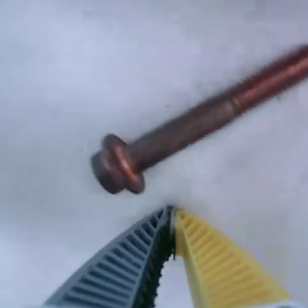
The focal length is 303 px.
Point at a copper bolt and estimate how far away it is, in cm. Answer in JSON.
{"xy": [204, 121], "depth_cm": 11.3}
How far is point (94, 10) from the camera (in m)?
0.103
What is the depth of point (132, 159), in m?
0.119
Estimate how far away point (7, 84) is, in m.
0.113
